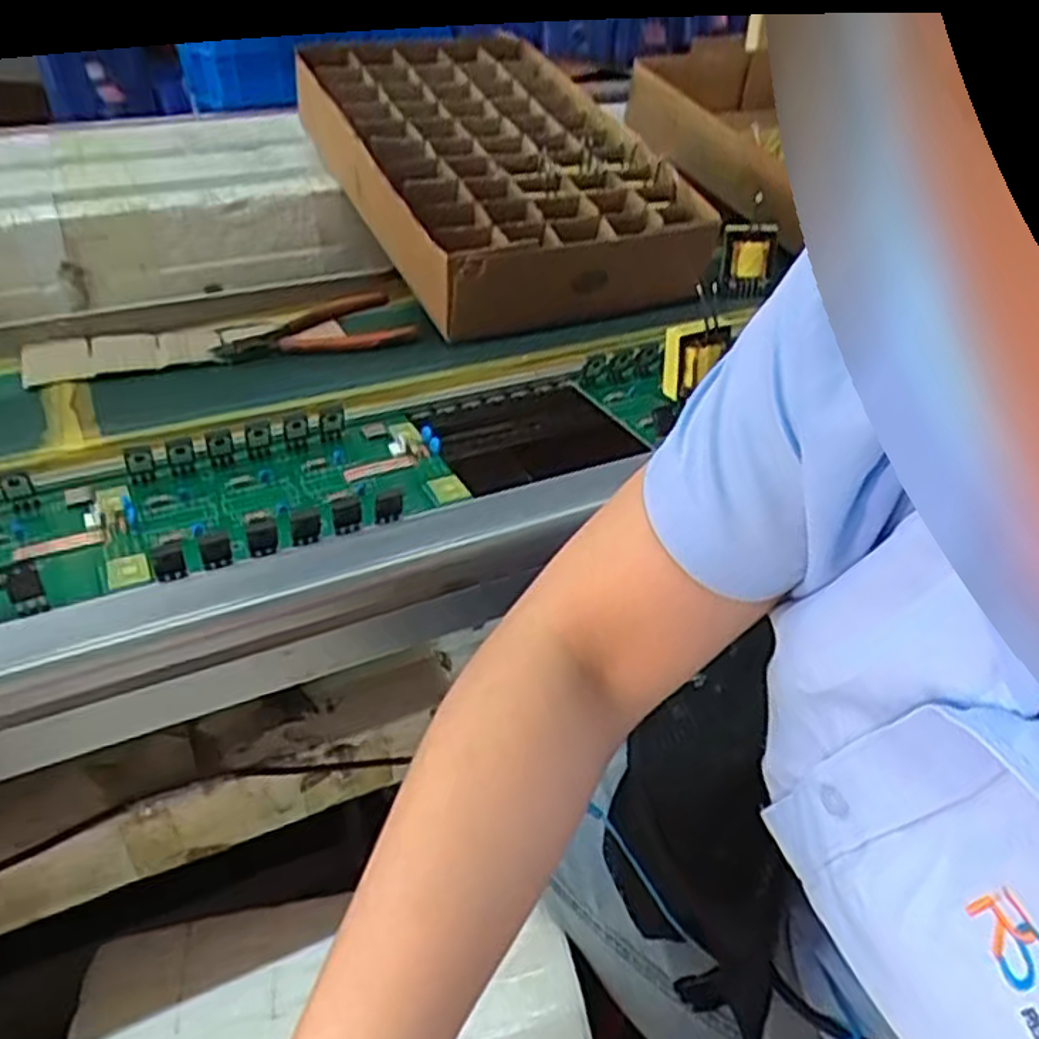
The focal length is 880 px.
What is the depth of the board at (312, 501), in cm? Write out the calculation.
Opposite edges: (113, 531), (441, 446)
Real size ≈ 19.6 cm
Size in the image = √((441 − 113)² + (531 − 446)²) = 339 px
Distance from the camera = focal length × real size ÷ size in the image = 880 × 19.6 ÷ 339 = 50.9 cm
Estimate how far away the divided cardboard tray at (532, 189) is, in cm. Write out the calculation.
Opposite edges: (351, 202), (711, 205)
Real size ≈ 32.7 cm
Size in the image = √((711 − 351)² + (205 − 202)²) = 360 px
Distance from the camera = focal length × real size ÷ size in the image = 880 × 32.7 ÷ 360 = 79.9 cm
